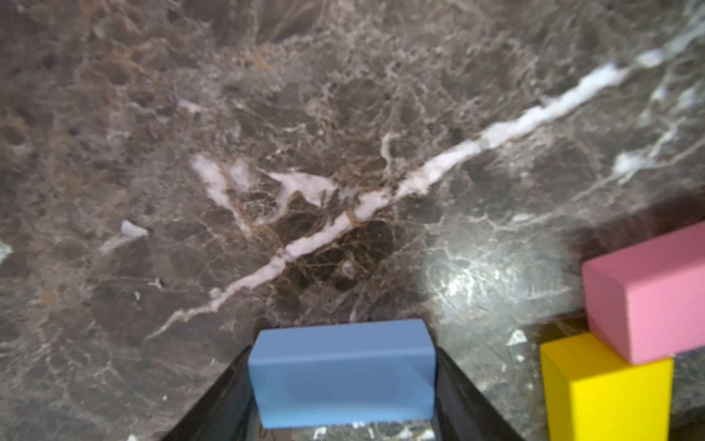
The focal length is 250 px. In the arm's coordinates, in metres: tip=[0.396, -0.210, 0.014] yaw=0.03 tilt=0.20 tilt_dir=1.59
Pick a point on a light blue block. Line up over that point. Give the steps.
Light blue block: at (341, 375)
Where the gripper would land: (344, 359)
Gap right in the image: about -0.001 m
Gap up in the image: about 0.009 m, after correcting for the viewing angle (in raw pixels, the point is below the landing spot)
Image right, in the arm's axes = (cos(yaw), sin(yaw)) = (cos(0.03), sin(0.03)) = (1.000, 0.030)
Image up, in the arm's axes = (-sin(yaw), cos(yaw)) = (-0.030, 1.000)
Move = gap right * image right + gap up * image up = -0.001 * (1.000, 0.030) + 0.009 * (-0.030, 1.000) = (-0.001, 0.009) m
Target = tip + move = (0.396, -0.210) + (-0.001, 0.009) = (0.395, -0.201) m
Distance to move = sqrt((-0.001)^2 + 0.009^2) = 0.009 m
Lined up before moving (within 0.02 m)? 0.009 < 0.02, so yes
